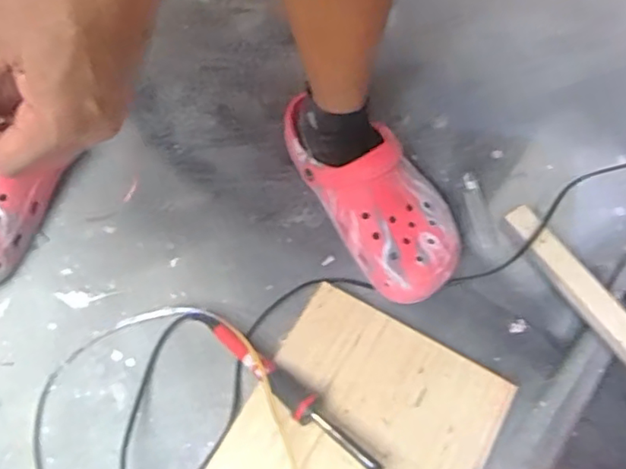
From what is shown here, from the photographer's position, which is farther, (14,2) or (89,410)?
(89,410)

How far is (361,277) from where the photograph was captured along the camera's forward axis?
0.624 meters

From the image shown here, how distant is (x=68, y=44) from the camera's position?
27.0cm

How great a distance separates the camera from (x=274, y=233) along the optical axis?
65.6 centimetres

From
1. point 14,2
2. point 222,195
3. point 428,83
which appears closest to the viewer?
point 14,2

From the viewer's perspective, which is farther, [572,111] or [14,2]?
[572,111]

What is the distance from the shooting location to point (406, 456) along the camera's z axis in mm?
540

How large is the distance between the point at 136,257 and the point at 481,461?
0.390 meters

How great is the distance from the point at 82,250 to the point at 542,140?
53.7 cm

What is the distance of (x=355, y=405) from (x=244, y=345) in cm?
11.7

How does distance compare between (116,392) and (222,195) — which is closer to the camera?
(116,392)

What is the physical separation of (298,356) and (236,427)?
8.6 cm

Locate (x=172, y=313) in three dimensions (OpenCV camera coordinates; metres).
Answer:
(-0.141, 0.079, 0.598)

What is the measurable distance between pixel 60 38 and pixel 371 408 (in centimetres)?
41.7

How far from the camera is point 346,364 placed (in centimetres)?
57.7

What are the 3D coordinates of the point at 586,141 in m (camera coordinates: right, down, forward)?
(0.321, -0.110, 0.729)

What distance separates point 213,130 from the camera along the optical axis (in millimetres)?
721

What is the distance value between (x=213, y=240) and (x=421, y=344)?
24.2cm

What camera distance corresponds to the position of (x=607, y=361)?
59.9 centimetres

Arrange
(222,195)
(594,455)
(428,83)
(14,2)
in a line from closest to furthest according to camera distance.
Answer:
(14,2) → (594,455) → (222,195) → (428,83)

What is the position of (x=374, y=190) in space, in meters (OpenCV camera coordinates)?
(0.060, -0.044, 0.607)

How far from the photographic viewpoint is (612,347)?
579 mm

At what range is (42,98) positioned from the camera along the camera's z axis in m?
0.277
